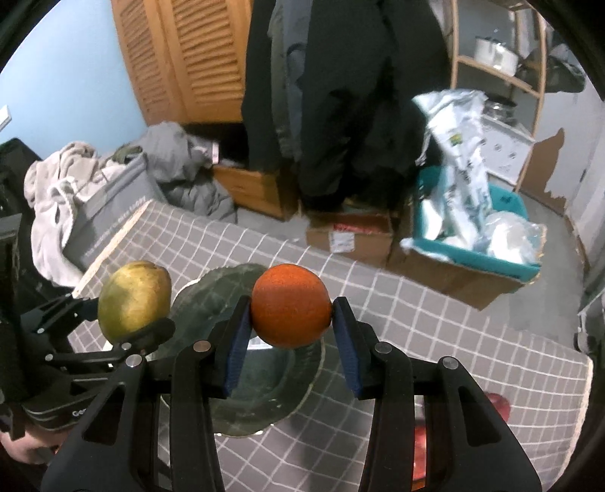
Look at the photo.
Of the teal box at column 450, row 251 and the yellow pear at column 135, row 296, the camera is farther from the teal box.
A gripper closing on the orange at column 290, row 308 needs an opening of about 1.5 inches.
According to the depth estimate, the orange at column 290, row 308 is 4.0 inches from the camera.
